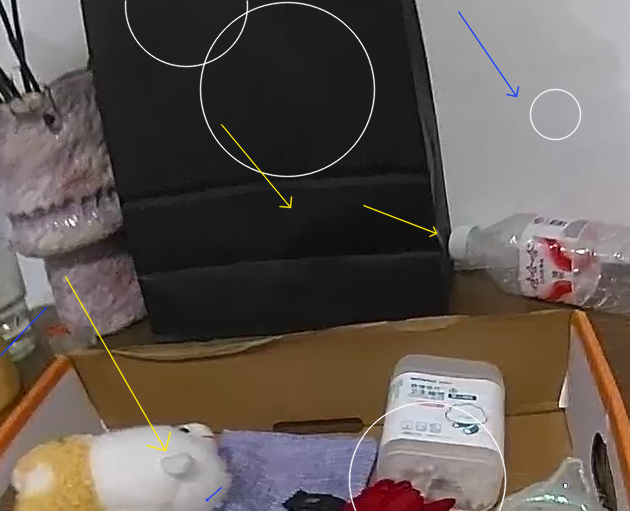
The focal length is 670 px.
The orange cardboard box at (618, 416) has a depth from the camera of 265 millimetres.
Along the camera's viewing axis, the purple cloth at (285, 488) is 360 millimetres out.
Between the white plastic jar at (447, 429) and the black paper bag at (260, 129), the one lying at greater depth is the black paper bag.
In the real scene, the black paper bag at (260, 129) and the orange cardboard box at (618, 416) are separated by 329 millimetres, point to point.
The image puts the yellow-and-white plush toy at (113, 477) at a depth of 305 millimetres.
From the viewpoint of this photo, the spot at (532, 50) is 523 millimetres away.
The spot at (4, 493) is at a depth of 336 millimetres.
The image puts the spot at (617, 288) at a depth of 468 millimetres.
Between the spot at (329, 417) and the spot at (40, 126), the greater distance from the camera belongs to the spot at (40, 126).
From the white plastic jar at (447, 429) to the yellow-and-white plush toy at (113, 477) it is 168 millimetres.
